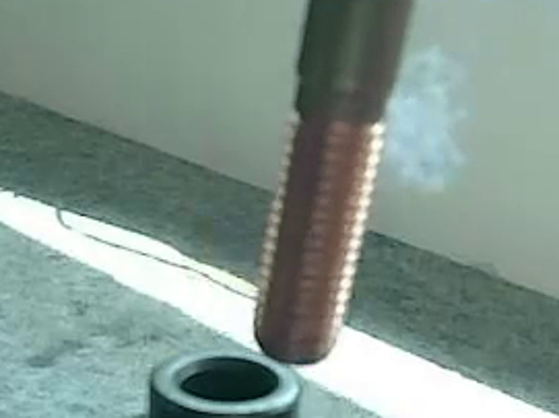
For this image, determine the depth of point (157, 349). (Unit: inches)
Roughly 16.1 in.
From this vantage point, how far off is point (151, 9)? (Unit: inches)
Roughly 24.0 in.
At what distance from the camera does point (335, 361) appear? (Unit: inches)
Roughly 16.4 in.
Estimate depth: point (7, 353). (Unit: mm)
Roughly 391 mm.
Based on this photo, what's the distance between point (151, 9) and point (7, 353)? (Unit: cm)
Roughly 29.1 cm.
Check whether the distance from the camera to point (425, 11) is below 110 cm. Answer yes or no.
Yes.
